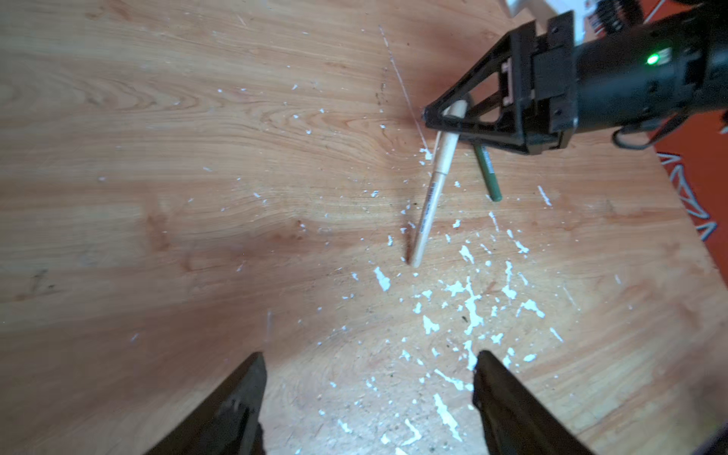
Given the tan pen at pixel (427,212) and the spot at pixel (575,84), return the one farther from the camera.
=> The tan pen at pixel (427,212).
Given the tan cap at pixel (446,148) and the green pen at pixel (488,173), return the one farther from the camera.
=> The green pen.
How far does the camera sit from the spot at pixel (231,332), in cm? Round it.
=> 17 centimetres.
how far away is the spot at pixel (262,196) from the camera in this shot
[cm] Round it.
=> 21 centimetres.
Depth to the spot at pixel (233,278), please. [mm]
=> 181 millimetres.
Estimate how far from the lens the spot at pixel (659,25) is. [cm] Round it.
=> 15 centimetres.
